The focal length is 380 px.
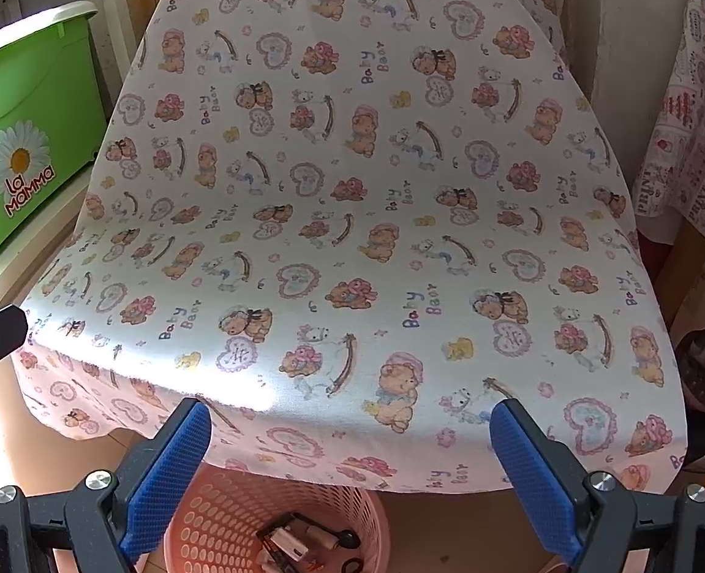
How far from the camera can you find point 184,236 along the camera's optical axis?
0.330 m

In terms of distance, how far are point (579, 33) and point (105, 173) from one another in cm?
63.8

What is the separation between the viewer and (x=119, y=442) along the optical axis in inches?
20.50

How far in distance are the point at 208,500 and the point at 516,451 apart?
1.398ft

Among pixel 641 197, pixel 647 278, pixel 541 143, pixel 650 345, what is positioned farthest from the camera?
pixel 641 197

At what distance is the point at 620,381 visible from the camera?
0.180 metres

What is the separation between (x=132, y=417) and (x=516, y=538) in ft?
1.790

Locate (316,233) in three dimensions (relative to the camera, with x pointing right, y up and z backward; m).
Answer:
(-0.030, 0.044, -0.311)

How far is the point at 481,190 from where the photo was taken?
33.0cm

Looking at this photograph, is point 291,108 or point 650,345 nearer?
point 650,345

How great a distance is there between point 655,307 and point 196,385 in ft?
1.079

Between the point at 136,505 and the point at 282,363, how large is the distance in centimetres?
15.8

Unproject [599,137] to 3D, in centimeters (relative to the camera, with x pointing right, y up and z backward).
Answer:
(22.6, 13.8, -27.1)

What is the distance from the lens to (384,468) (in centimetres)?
19.6

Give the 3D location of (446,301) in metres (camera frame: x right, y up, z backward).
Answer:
(0.062, -0.010, -0.242)

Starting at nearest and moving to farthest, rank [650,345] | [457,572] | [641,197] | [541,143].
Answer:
[650,345], [541,143], [641,197], [457,572]

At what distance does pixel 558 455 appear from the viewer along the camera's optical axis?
0.075 metres

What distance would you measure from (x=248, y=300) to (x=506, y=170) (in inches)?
10.20

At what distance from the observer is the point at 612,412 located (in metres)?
0.166

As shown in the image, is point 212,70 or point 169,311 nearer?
point 169,311

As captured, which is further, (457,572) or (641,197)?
(457,572)

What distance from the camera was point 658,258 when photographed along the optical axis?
1.478ft

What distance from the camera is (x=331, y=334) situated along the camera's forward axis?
0.757 ft
